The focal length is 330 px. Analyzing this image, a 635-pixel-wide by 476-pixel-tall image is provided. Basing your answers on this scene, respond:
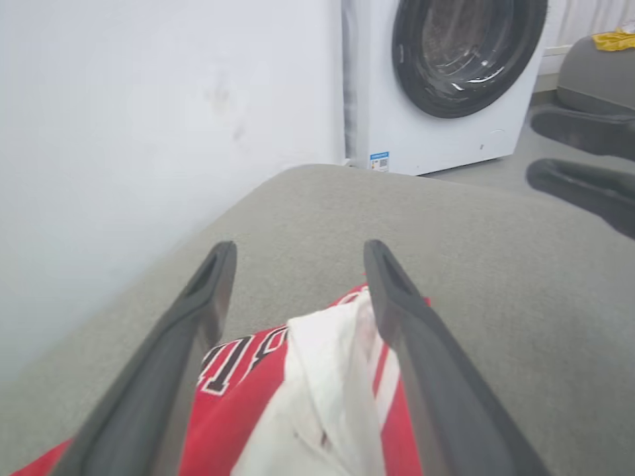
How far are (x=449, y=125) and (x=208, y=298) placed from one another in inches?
43.30

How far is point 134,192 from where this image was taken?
0.48m

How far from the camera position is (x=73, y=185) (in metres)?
0.41

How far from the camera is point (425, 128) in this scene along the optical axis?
3.289 feet

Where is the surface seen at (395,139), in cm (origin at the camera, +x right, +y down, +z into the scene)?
(24.6, -31.0, 101.1)

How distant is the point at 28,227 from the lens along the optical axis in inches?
15.08

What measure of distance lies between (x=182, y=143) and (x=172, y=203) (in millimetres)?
103

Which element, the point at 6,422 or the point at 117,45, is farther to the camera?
the point at 117,45

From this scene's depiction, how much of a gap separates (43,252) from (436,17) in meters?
0.93

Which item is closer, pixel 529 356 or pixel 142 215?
pixel 529 356

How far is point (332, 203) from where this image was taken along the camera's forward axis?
0.44 meters

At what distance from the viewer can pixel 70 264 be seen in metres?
0.43

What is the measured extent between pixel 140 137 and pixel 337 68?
0.56 metres

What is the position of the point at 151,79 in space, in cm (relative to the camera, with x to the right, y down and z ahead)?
(-24.5, -23.4, 45.9)

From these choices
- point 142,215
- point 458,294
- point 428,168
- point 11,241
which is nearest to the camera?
point 458,294

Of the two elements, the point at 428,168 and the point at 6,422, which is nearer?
the point at 6,422

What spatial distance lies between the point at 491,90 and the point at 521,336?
0.90m

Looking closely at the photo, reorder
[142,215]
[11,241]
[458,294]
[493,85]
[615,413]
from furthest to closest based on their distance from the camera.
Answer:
[493,85]
[142,215]
[11,241]
[458,294]
[615,413]

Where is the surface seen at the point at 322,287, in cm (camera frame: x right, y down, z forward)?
(0.4, 4.7, 30.9)

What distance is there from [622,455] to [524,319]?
10.6 centimetres

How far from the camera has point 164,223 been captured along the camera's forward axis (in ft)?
1.78

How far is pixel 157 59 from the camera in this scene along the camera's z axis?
457mm

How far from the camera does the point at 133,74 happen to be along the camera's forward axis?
43.8cm
